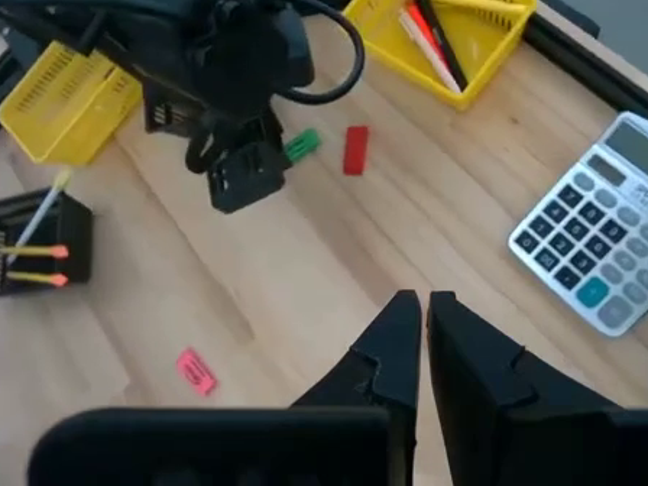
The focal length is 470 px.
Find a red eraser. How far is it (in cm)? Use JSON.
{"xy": [359, 133], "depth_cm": 47.3}
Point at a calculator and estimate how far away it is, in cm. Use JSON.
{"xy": [644, 206], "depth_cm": 36.5}
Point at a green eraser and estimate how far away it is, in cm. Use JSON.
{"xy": [304, 145], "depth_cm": 48.7}
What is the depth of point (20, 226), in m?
0.56
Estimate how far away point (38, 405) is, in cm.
51.2
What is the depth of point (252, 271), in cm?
47.6
